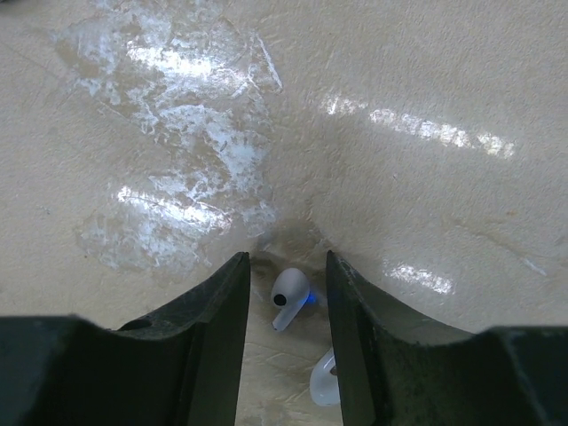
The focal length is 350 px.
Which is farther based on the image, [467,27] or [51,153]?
[51,153]

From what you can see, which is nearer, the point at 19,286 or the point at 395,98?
the point at 395,98

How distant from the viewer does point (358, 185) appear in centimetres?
14.4

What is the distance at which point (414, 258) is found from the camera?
5.83 inches

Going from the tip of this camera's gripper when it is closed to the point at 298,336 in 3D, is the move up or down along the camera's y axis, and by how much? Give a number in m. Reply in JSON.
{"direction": "down", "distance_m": 0.037}

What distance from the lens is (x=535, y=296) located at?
0.14 metres

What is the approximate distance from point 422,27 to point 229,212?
4.16 inches

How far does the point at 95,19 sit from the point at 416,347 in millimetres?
170

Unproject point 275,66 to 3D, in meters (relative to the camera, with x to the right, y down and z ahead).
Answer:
(-0.006, -0.061, 0.138)

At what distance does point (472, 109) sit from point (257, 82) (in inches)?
3.33

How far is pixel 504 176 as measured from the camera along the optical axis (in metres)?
0.14

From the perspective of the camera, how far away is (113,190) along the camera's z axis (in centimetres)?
15.8

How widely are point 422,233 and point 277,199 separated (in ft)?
0.21

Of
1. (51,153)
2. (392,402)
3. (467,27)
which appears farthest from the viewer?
(51,153)

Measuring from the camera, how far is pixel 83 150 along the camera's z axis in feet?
0.51

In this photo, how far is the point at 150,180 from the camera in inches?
6.08

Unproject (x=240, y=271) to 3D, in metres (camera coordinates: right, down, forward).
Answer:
(-0.017, 0.018, 0.121)

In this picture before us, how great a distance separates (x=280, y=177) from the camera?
147 millimetres

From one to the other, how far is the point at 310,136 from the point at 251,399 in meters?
0.13

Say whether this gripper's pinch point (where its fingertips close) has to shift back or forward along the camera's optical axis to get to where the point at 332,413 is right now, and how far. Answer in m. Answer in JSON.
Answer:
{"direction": "forward", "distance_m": 0.019}

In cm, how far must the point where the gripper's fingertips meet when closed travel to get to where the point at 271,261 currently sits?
1.0

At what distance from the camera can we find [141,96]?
14.7 centimetres

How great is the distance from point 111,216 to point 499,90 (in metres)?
0.17

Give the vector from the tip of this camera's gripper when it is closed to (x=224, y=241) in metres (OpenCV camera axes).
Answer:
(-0.029, -0.007, 0.007)

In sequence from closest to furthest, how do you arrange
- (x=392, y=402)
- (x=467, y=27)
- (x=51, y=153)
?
(x=392, y=402), (x=467, y=27), (x=51, y=153)

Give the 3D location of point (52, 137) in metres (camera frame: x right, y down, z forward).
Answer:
(-0.107, -0.037, 0.156)
